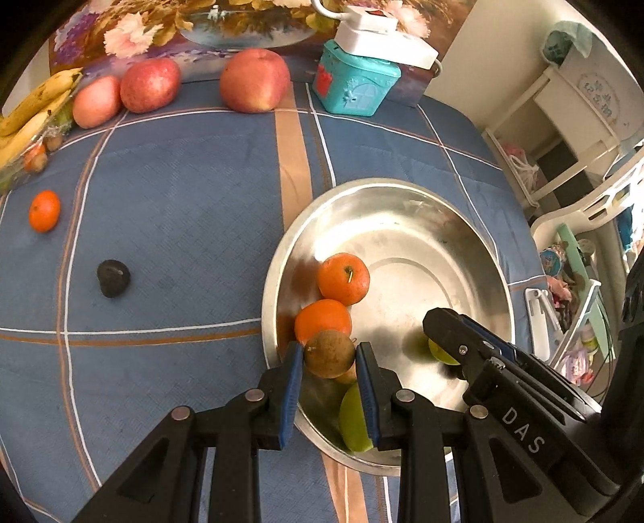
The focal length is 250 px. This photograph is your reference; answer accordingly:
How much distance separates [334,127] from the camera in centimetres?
22.7

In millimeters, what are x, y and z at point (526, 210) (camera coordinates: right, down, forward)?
(417, -150, 372)

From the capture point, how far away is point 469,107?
1.206 feet

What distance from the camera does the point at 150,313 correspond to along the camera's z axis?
0.14 m

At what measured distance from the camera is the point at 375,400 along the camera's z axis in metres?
0.08

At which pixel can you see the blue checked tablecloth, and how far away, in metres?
[181, 201], 0.159 metres

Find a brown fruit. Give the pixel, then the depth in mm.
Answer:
(329, 353), 111 mm

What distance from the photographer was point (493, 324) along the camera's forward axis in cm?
20.2

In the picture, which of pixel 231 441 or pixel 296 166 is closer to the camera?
pixel 231 441

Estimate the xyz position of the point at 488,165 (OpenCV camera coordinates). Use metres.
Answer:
(0.287, -0.207, 0.332)

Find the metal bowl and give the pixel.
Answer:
(403, 189)

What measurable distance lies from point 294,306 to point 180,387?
0.09 meters

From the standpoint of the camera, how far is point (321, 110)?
0.786 feet

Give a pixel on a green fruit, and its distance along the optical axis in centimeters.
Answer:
[352, 419], 12.8 centimeters

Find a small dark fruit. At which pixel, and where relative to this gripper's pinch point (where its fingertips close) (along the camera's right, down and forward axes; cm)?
(114, 278), offset (-13.9, -3.8, -1.2)

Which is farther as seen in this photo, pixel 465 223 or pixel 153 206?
pixel 465 223

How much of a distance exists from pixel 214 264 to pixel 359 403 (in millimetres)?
129

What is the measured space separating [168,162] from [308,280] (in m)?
0.16

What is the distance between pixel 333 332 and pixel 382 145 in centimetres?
22.4

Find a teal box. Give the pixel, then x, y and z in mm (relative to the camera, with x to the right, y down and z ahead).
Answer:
(354, 87), at (31, -213, 205)

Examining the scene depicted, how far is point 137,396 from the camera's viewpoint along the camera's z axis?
11.6 cm

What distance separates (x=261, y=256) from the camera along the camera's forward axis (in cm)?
16.8

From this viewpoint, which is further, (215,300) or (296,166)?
(296,166)
